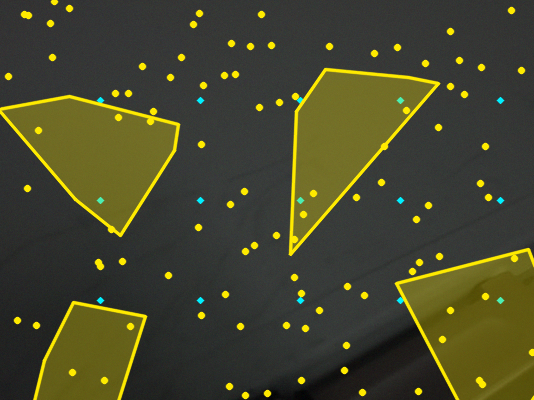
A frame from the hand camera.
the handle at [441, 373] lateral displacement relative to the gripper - Right 40 mm
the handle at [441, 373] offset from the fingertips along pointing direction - 15 mm
